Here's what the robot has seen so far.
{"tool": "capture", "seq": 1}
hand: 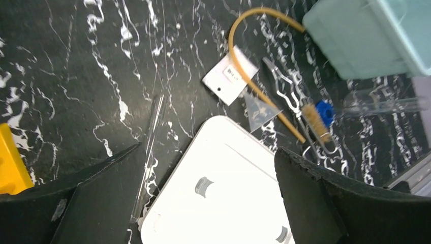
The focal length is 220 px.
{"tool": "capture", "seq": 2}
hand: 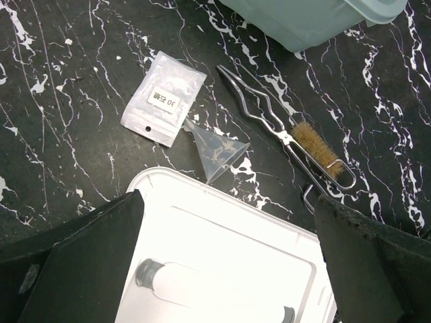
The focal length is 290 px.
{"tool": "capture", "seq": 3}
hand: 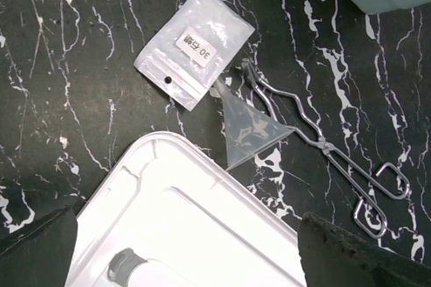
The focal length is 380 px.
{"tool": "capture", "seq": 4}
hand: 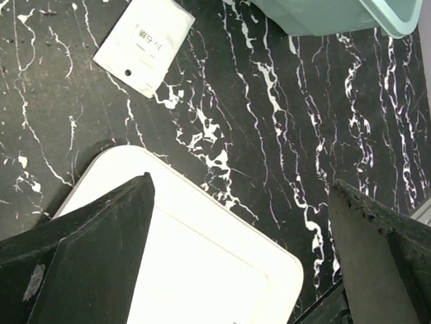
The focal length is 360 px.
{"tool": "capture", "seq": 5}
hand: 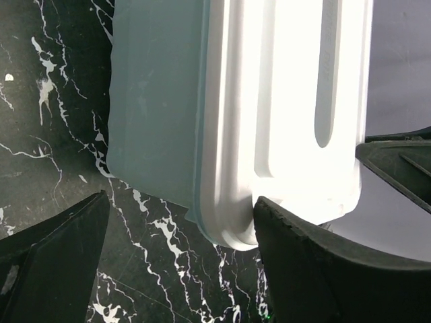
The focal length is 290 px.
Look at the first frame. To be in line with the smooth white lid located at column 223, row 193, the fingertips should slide 0.9 inches right.
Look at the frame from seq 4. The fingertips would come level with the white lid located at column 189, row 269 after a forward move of 1.8 inches.
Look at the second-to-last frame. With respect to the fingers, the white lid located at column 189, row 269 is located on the left.
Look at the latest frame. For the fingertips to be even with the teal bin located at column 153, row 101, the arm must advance 2.8 inches.
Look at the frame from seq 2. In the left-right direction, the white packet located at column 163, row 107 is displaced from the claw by 2.7 inches left.
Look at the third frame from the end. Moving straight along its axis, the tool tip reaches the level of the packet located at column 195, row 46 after 7.4 inches.
